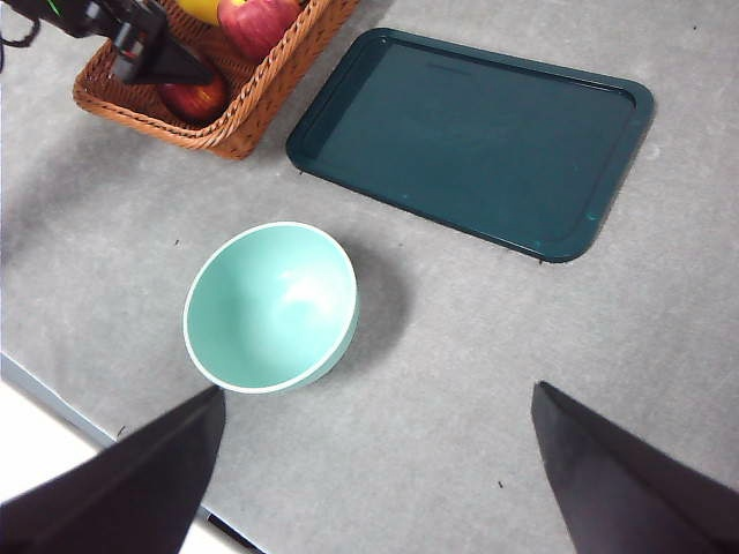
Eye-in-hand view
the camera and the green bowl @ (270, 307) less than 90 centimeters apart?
Yes.

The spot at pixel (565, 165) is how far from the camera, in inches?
About 15.3 inches.

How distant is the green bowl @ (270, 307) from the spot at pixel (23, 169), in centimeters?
About 34.4 centimeters.

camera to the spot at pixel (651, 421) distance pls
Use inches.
About 12.1 inches.

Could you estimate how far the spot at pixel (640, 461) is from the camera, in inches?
About 3.3 inches.

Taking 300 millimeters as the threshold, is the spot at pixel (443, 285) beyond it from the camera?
Yes.

